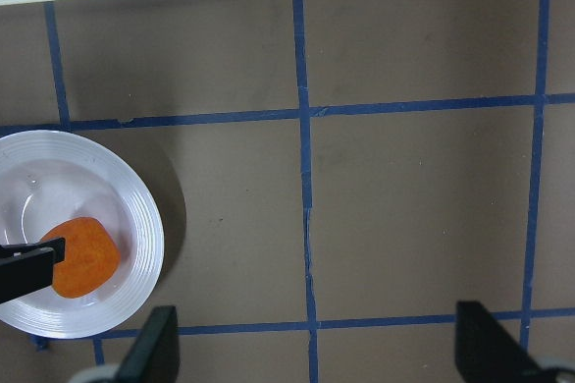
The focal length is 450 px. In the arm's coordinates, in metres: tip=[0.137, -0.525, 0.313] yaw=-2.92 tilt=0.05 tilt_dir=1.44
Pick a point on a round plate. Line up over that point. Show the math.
Round plate: pixel (32, 181)
Going straight down, the gripper lands at: (297, 162)
Offset right in the picture ~ -0.271 m
Offset up in the picture ~ -0.014 m
Picture right, in the arm's axes = (cos(yaw), sin(yaw)) = (cos(-2.92), sin(-2.92)) = (-0.976, -0.220)
Picture up, in the arm's axes = (-sin(yaw), cos(yaw)) = (0.220, -0.976)
Move = offset right * picture right + offset up * picture up = -0.271 * (-0.976, -0.220) + (-0.014) * (0.220, -0.976) = (0.261, 0.073) m
Target = tip + move = (0.137, -0.525) + (0.261, 0.073) = (0.398, -0.452) m
Distance to move = sqrt(0.261**2 + 0.073**2) = 0.271 m
Lined up before moving (within 0.02 m)? 0.271 >= 0.02, so no
